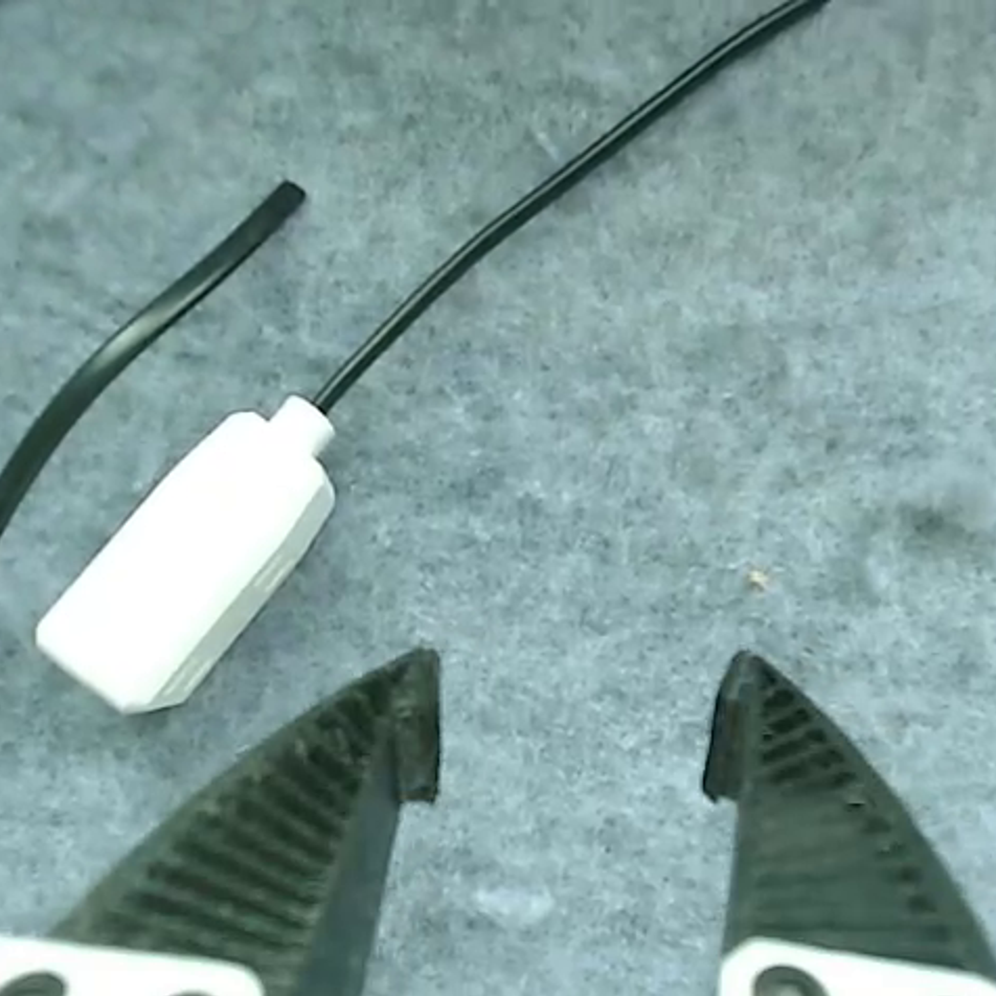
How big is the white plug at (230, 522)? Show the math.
Real size: about 5.6 cm
Opposite edges: (90, 687), (322, 415)
Apparent size = sqrt((322 - 90)^2 + (687 - 415)^2) = 358 px
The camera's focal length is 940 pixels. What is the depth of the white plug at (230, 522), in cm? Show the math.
Distance from the camera = focal length * real size / apparent size = 940 * 5.6 / 358 = 14.7 cm
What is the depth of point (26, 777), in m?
0.169
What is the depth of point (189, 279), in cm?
16.2
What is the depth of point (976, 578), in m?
0.178
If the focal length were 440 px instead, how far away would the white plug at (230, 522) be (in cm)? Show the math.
Distance from the camera = focal length * real size / apparent size = 440 * 5.6 / 358 = 6.9 cm
